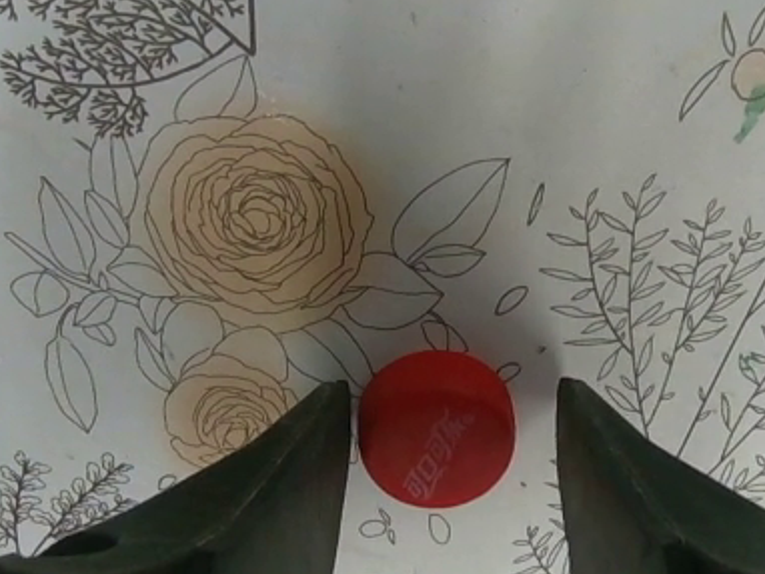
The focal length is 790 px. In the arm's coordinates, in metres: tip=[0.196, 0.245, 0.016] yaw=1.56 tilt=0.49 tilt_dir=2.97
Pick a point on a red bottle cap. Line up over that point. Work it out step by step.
Red bottle cap: at (439, 423)
Spot straight below the gripper: (452, 397)
Gap right in the picture ≈ -0.003 m
Gap up in the picture ≈ -0.001 m
Picture right, in the arm's axes = (cos(yaw), sin(yaw)) = (cos(1.56), sin(1.56)) = (0.011, 1.000)
Picture up, in the arm's axes = (-sin(yaw), cos(yaw)) = (-1.000, 0.011)
Move = gap right × picture right + gap up × picture up = -0.003 × (0.011, 1.000) + (-0.001) × (-1.000, 0.011) = (0.001, -0.003) m
Goal = tip + move = (0.196, 0.245) + (0.001, -0.003) = (0.197, 0.242) m
Length of the move = √(0.001² + (-0.003)²) = 0.003 m
Lined up to begin with (within 0.02 m)? 0.003 < 0.02, so yes
